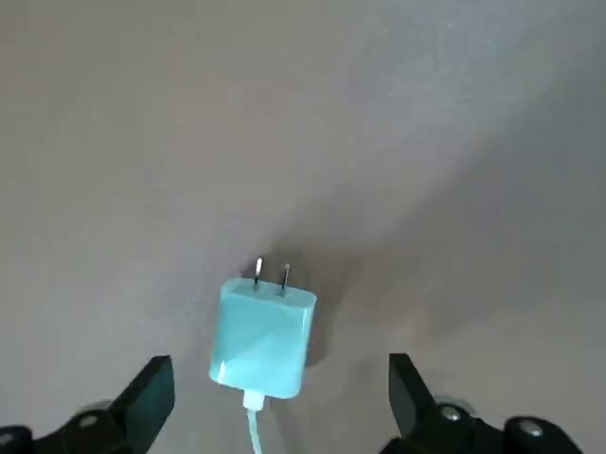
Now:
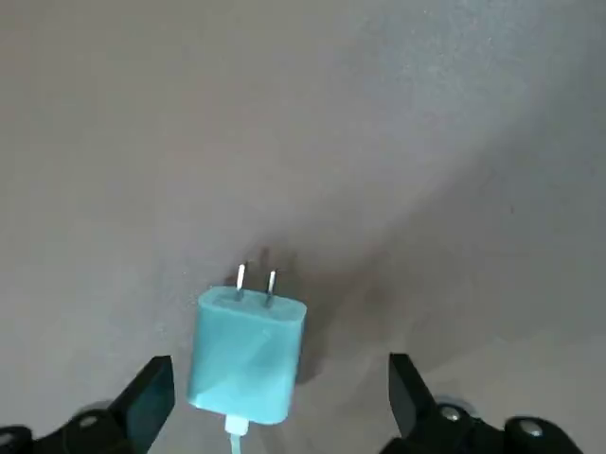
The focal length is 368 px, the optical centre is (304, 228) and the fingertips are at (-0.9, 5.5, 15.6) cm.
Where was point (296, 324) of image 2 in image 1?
[307, 311]
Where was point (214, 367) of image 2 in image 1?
[234, 347]
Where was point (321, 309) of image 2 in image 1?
[328, 298]
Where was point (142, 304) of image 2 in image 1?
[165, 294]
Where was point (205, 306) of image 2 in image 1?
[226, 295]
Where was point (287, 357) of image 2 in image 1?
[299, 340]
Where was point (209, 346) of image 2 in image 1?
[229, 329]
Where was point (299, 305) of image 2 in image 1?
[310, 294]
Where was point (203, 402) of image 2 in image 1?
[223, 378]
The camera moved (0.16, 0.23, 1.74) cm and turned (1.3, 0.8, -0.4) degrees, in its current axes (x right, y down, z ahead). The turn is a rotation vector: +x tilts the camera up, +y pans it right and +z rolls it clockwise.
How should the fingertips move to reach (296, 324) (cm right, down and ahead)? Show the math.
In image 1: (307, 311)
Lens distortion: small
Without the rotation = (307, 311) rotated by (-1.3, -0.8, 0.4) degrees = (301, 320)
Parallax in x = 301 - 296 = 5 px, too small to triangulate
Estimated depth ≈ 13.7 cm
Right of the camera = (x - centre x) * depth / focal length = (296 - 304) * 13.7 / 368 = -0.3 cm
Down from the camera = (y - centre y) * depth / focal length = (324 - 228) * 13.7 / 368 = 3.6 cm
Offset = (right, down, depth) - fingertips = (-0.3, 3.6, 13.7) - (-0.9, 5.5, 15.6) = (0.6, -1.9, -1.9) cm
Between the fingers? no
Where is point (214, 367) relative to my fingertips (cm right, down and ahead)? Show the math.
In image 1: (234, 347)
Lens distortion: small
Without the rotation = (234, 347) rotated by (-1.3, -0.8, 0.4) degrees = (227, 356)
Parallax in x = 227 - 214 = 13 px
Pixels from centre = 227 - 304 = -77 px
Depth = (focal length * move right - pixels from centre * move ahead) / parallax = (368 * 0.16 - (-77) * 1.74) / 13 = (58.88 - (-133.98)) / 13 = 192.86 / 13 = 14.8 cm
Right of the camera = (x - centre x) * depth / focal length = (214 - 304) * 14.8 / 368 = -3.6 cm
Down from the camera = (y - centre y) * depth / focal length = (367 - 228) * 14.8 / 368 = 5.6 cm
Offset = (right, down, depth) - fingertips = (-3.6, 5.6, 14.8) - (-0.9, 5.5, 15.6) = (-2.7, 0.1, -0.8) cm
Between the fingers? maybe
